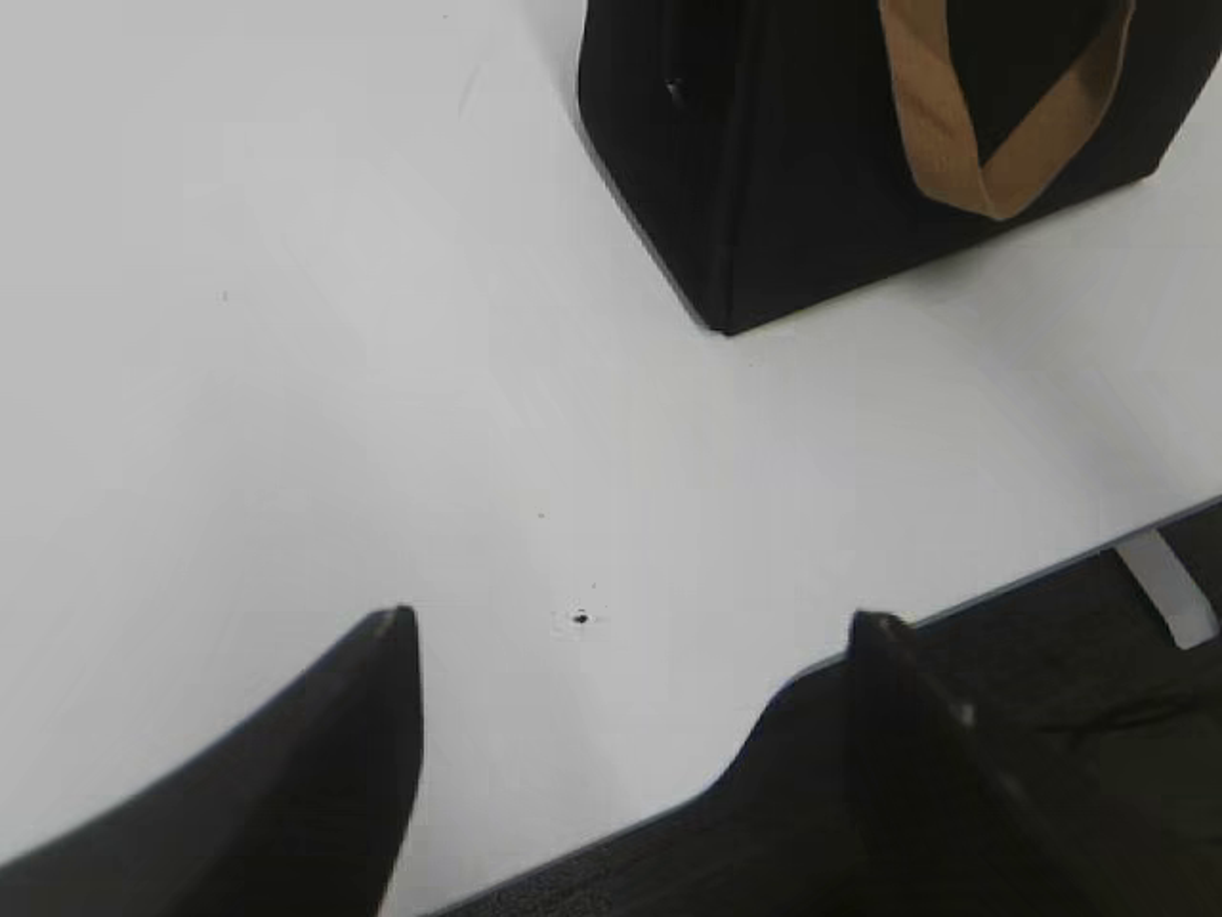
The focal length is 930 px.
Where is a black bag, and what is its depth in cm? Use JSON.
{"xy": [802, 172], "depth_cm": 36.1}
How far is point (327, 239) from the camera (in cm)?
45.5
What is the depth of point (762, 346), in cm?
42.8
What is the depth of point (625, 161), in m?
0.444
